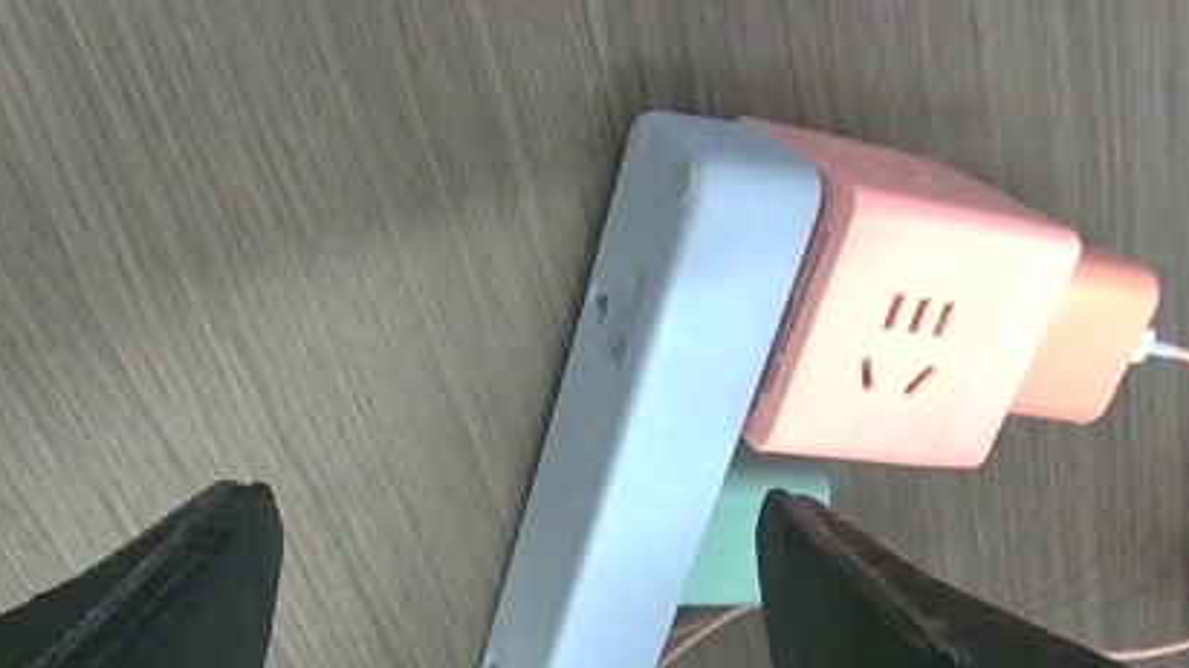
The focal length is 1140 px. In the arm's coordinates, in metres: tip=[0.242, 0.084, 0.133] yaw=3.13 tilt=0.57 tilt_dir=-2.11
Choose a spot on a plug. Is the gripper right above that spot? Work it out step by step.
Plug: at (932, 281)
Where the gripper would land: (356, 260)
Offset right in the image ≈ 0.105 m
Offset up in the image ≈ 0.005 m
Image right, in the arm's axes = (cos(yaw), sin(yaw)) = (cos(3.13), sin(3.13)) = (-1.000, 0.012)
Image up, in the arm's axes = (-sin(yaw), cos(yaw)) = (-0.012, -1.000)
Move = offset right * image right + offset up * image up = 0.105 * (-1.000, 0.012) + 0.005 * (-0.012, -1.000) = (-0.105, -0.004) m
New position = tip + move = (0.242, 0.084) + (-0.105, -0.004) = (0.137, 0.080) m
Distance to move = sqrt((-0.105)^2 + (-0.004)^2) = 0.105 m
Lined up (within 0.02 m)? 0.105 >= 0.02, so no
